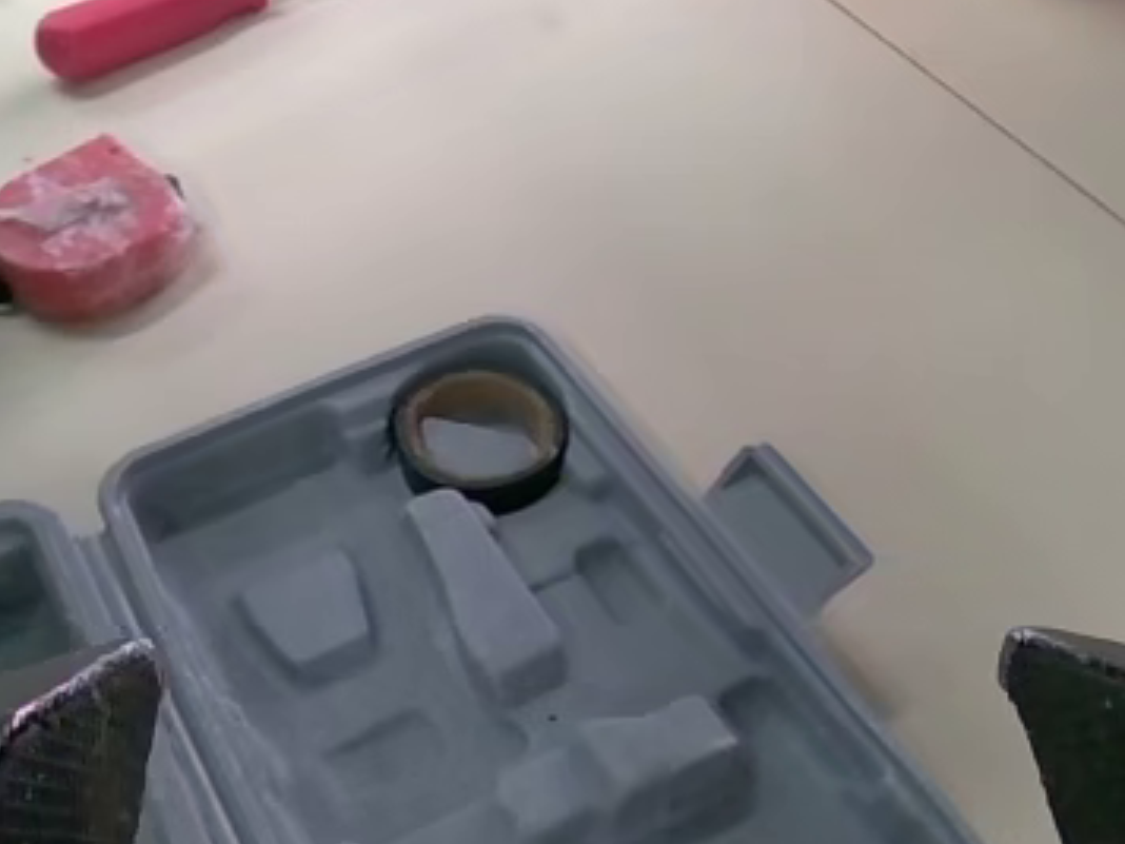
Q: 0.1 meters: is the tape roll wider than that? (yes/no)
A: no
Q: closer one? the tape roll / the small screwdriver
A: The closer one is the tape roll.
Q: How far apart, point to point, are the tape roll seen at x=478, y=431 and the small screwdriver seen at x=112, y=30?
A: Best guess: 0.229 meters.
